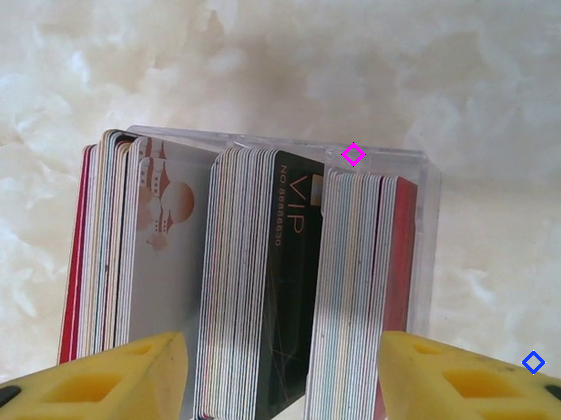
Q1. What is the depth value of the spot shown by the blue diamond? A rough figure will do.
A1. Roughly 16 centimeters

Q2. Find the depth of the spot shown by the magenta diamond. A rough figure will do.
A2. Roughly 17 centimeters

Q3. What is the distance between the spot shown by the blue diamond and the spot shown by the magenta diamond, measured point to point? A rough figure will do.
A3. Roughly 12 centimeters

